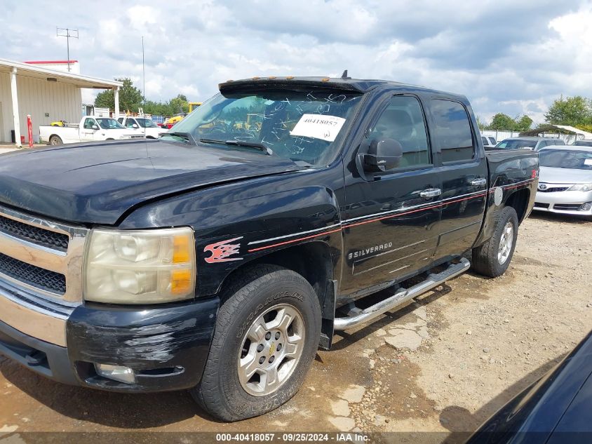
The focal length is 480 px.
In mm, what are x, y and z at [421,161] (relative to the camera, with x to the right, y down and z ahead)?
(983, -471, 3732)

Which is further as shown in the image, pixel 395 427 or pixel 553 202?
pixel 553 202

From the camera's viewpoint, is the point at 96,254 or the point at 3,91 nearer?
the point at 96,254

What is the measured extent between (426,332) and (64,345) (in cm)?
291

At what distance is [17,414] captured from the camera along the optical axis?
8.53 feet

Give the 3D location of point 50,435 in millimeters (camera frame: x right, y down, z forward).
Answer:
(-1251, 1088, 2440)

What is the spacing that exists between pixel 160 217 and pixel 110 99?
71742 millimetres

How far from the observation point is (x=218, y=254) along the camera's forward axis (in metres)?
2.24

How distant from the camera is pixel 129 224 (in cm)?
207

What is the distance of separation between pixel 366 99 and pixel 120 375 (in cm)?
228

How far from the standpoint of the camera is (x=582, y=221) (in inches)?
396

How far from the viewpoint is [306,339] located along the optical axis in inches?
111

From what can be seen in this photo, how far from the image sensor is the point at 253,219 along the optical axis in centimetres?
237

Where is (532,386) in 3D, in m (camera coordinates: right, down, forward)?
(0.92, 0.64, 1.86)

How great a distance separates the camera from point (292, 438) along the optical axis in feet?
8.40

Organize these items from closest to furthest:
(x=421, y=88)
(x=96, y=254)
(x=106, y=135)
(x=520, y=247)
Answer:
(x=96, y=254), (x=421, y=88), (x=520, y=247), (x=106, y=135)

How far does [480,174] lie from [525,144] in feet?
41.6

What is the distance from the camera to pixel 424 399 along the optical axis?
3.08 meters

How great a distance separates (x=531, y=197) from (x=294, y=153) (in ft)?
12.9

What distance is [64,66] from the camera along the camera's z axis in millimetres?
36325

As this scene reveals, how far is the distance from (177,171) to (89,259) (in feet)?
2.14

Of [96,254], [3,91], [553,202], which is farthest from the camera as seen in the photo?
[3,91]
